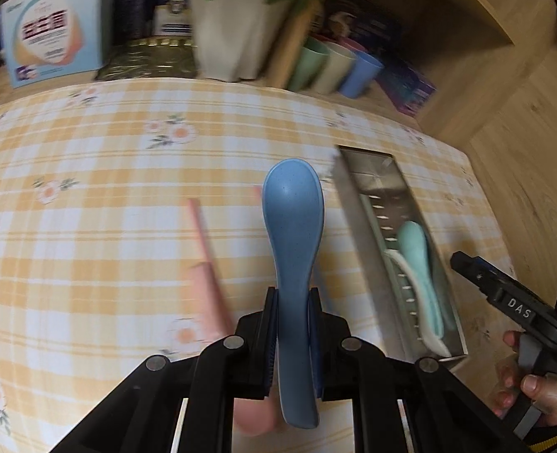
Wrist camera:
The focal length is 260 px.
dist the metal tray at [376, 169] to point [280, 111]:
0.167 meters.
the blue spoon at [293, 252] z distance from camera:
0.136 meters.
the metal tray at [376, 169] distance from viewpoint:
0.332 meters.
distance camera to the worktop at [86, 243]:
0.188 meters.
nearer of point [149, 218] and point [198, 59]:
Point [149, 218].
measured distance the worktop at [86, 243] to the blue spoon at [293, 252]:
0.195 meters.
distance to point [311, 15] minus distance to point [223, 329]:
0.078 meters.
